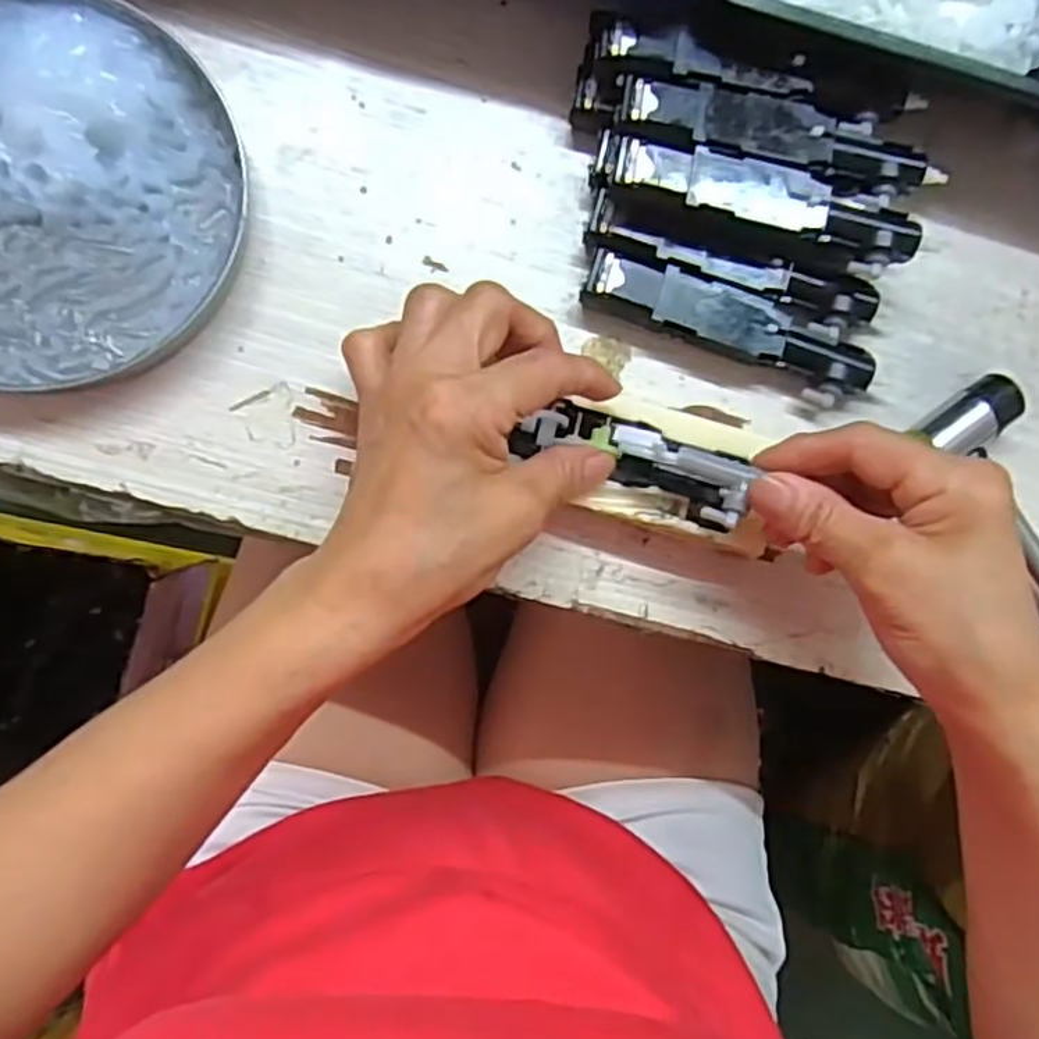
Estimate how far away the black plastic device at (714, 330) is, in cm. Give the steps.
Opposite edges: (588, 269), (872, 378)
True size ≈ 12.1 cm
Size in pixels = √((872 − 588)² + (378 − 269)²) = 304 px
Focal length ≈ 850 px
Distance = focal length × true size / size in pixels = 850 × 12.1 / 304 = 33.8 cm
